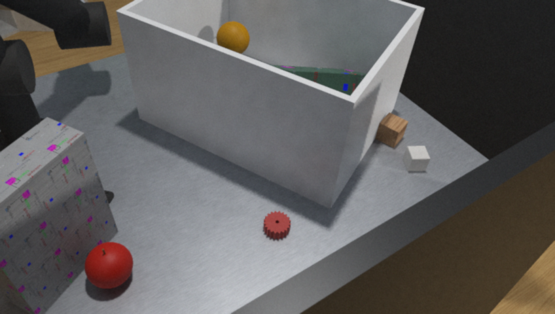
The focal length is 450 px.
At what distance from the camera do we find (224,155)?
785 millimetres

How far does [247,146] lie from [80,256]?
295 millimetres

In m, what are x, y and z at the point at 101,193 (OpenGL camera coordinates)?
(-0.236, -0.050, -0.605)

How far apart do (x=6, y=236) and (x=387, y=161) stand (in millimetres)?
592

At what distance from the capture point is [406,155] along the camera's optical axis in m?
0.800

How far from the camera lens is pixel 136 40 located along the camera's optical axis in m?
0.715

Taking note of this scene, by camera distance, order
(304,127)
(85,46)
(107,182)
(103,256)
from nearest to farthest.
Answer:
(103,256), (304,127), (107,182), (85,46)

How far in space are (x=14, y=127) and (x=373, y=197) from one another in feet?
1.909

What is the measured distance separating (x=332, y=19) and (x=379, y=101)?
0.213 meters

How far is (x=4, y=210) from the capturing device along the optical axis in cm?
46.4

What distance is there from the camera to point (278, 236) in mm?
677

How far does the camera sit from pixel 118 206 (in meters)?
0.709

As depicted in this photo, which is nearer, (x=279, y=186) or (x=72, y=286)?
(x=72, y=286)

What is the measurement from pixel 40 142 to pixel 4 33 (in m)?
2.313

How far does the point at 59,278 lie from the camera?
0.587 metres

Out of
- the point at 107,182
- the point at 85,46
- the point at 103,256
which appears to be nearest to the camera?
the point at 103,256

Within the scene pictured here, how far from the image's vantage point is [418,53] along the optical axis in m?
1.260

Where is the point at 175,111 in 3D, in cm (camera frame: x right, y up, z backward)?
(-17.7, 7.9, -78.0)

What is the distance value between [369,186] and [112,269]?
0.424 m

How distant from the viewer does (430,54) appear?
1.227 metres

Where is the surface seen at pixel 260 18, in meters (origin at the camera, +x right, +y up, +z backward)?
(-0.036, 0.286, -0.931)
